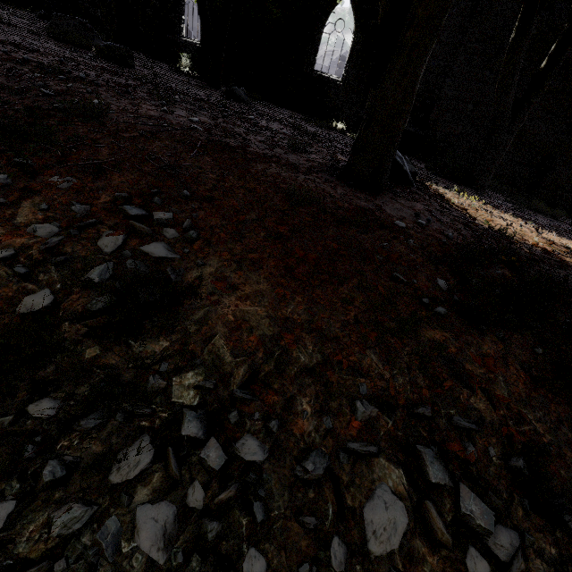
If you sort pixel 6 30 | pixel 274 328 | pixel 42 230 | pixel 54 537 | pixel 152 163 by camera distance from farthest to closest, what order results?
pixel 6 30 → pixel 152 163 → pixel 42 230 → pixel 274 328 → pixel 54 537

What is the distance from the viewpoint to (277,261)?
2.03 m

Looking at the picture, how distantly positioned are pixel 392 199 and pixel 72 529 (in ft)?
12.7

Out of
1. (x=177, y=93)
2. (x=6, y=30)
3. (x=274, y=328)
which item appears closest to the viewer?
(x=274, y=328)

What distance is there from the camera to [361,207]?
2.97m

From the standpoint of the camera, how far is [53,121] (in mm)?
2852

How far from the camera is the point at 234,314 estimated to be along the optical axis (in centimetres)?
172

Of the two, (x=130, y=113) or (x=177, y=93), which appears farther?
(x=177, y=93)

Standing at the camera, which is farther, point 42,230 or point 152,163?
point 152,163

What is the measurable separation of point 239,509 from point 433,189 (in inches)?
219

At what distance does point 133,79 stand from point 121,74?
0.20 metres

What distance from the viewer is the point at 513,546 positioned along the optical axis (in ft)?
3.98

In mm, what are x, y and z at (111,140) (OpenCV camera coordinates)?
(-1719, -1429, 2814)

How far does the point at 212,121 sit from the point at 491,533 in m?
5.12

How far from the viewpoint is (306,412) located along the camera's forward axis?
4.62 feet

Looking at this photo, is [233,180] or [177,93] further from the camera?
[177,93]

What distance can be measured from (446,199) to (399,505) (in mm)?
4678

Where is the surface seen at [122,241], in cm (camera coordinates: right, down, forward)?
(-109, -29, 190)

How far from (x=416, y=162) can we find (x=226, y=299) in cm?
1059

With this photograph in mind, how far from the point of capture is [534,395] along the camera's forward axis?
1765mm

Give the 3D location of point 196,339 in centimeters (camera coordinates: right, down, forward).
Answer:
(-49, 29, 156)

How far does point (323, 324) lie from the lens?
179 centimetres

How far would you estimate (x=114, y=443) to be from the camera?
1.19 metres
